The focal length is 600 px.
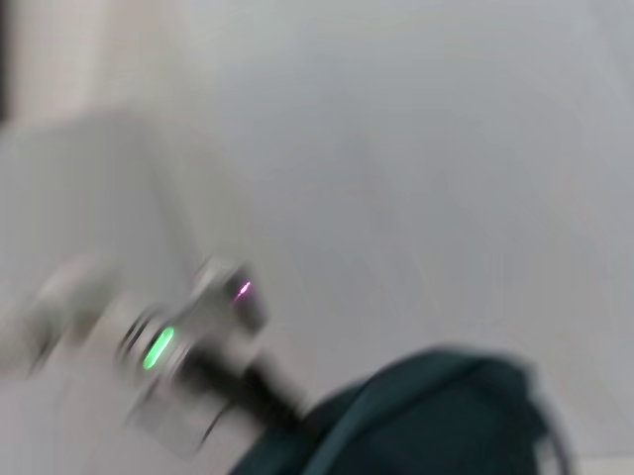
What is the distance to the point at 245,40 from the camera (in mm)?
1132

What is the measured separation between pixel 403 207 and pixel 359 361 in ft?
1.086

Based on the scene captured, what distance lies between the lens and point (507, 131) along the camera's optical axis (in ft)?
2.187

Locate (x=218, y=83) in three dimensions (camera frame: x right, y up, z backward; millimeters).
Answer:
(-224, 335, -1285)

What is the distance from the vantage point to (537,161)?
0.645 m

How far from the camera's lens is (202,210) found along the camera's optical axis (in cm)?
134.6

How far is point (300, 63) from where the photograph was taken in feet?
3.229

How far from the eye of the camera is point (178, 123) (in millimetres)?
1357

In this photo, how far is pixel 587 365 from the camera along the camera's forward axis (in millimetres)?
654

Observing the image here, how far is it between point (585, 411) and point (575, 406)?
0.013m

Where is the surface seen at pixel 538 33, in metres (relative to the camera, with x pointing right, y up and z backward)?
(0.216, 0.209, -0.610)

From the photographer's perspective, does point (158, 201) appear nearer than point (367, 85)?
No

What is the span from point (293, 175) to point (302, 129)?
0.098 m

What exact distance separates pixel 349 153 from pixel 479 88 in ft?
0.918

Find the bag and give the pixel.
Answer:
(426, 417)

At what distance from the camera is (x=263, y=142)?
3.814 feet

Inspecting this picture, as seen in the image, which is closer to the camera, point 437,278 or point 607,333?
point 607,333

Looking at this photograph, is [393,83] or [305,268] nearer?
[393,83]
